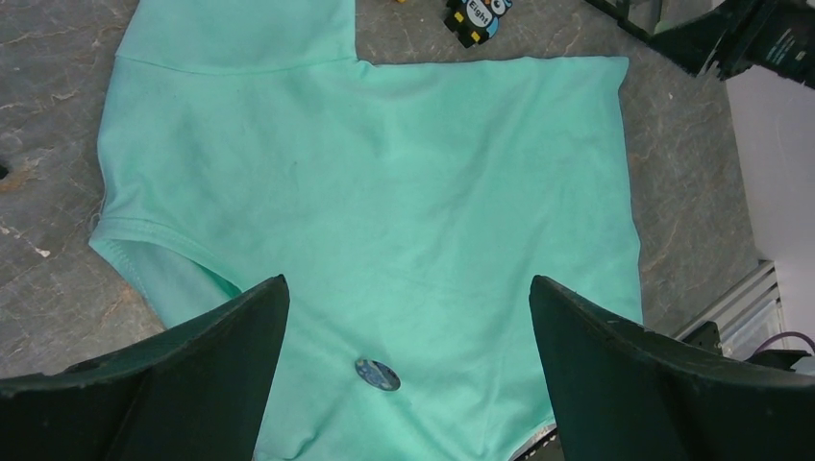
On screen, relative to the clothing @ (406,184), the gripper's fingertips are lower.
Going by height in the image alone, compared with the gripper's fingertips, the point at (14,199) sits higher.
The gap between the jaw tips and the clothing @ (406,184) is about 10.1 inches.
